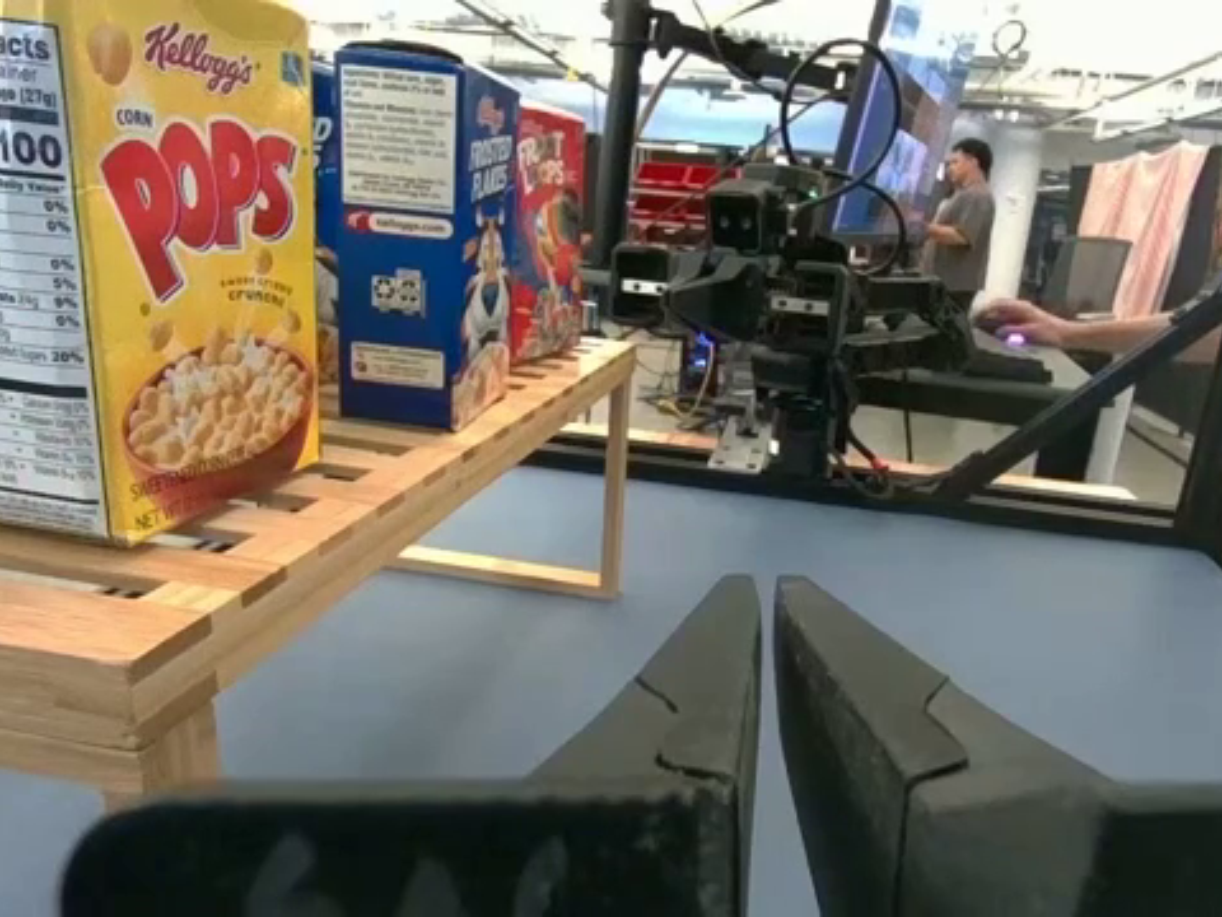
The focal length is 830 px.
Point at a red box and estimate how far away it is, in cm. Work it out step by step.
Position in the image: (546, 289)
Edges: (545, 355), (549, 108)
Size in the image = sqrt((549 - 545)^2 + (355 - 108)^2) = 247 px
Actual size ≈ 11.2 cm
Distance from the camera = focal length * actual size / size in the image = 830 * 11.2 / 247 = 37.6 cm
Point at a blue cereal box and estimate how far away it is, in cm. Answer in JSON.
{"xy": [426, 110], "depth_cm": 25.3}
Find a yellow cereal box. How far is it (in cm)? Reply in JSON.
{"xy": [110, 115], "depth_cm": 15.5}
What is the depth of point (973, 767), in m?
0.059
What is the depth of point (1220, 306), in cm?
66.5
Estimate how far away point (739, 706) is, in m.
0.069
